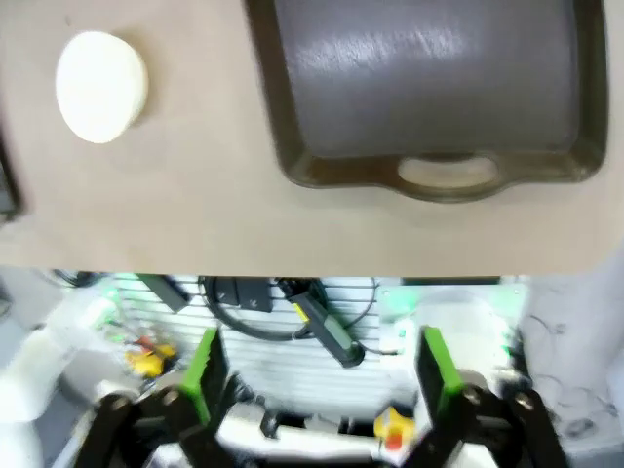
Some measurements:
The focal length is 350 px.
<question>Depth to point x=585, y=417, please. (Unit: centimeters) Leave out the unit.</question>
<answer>168.5</answer>
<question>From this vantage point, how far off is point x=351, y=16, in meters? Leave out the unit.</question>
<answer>0.242</answer>
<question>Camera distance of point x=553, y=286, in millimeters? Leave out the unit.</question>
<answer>1286</answer>
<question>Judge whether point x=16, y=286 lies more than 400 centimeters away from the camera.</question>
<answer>no</answer>
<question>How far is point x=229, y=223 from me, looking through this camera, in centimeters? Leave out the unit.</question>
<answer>38.1</answer>
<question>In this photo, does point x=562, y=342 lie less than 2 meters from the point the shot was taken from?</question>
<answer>yes</answer>
